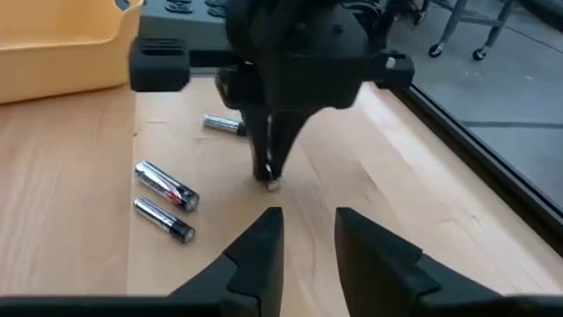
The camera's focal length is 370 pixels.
What does the arm have to do, in the gripper's frame, to bring its fingertips to the yellow bin seen at column 56, row 10?
240 millimetres left; 68 millimetres up; 315 millimetres forward

Compute the distance along the gripper's forward axis from the finger tips to the battery seen at column 152, row 175.
130 millimetres

How far is the battery seen at column 152, row 175 laterally from where the fingertips are?
93 millimetres left

